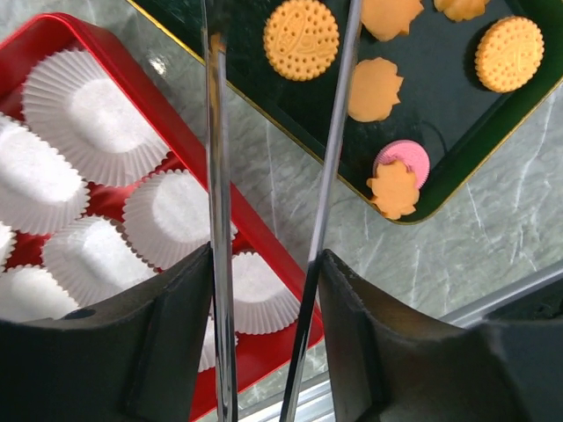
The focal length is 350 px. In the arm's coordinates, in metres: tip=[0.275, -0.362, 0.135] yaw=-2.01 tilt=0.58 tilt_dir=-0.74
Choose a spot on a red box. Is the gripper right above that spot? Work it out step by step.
Red box: at (51, 32)
Going straight down, the gripper lands at: (244, 185)
Offset right in the image ≈ -0.097 m
Offset up in the image ≈ 0.095 m
Image right, in the arm's axes = (cos(yaw), sin(yaw)) = (cos(-2.01), sin(-2.01)) = (-0.425, -0.905)
Image up, in the arm's axes = (-sin(yaw), cos(yaw)) = (0.905, -0.425)
Move = offset right * image right + offset up * image up = -0.097 * (-0.425, -0.905) + 0.095 * (0.905, -0.425) = (0.127, 0.047) m
Target = tip + move = (0.275, -0.362) + (0.127, 0.047) = (0.402, -0.315) m
Distance to move = sqrt(0.127^2 + 0.047^2) = 0.135 m
Lined up (within 0.02 m)? 0.135 >= 0.02, so no
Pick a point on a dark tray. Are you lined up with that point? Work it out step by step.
Dark tray: at (460, 120)
Going straight down, the gripper lands at: (244, 185)
Offset right in the image ≈ 0.166 m
Offset up in the image ≈ 0.048 m
Image right, in the arm's axes = (cos(yaw), sin(yaw)) = (cos(-2.01), sin(-2.01)) = (-0.425, -0.905)
Image up, in the arm's axes = (-sin(yaw), cos(yaw)) = (0.905, -0.425)
Move = offset right * image right + offset up * image up = 0.166 * (-0.425, -0.905) + 0.048 * (0.905, -0.425) = (-0.027, -0.171) m
Target = tip + move = (0.275, -0.362) + (-0.027, -0.171) = (0.248, -0.533) m
Distance to move = sqrt((-0.027)^2 + (-0.171)^2) = 0.173 m
Lined up (within 0.02 m)? 0.173 >= 0.02, so no
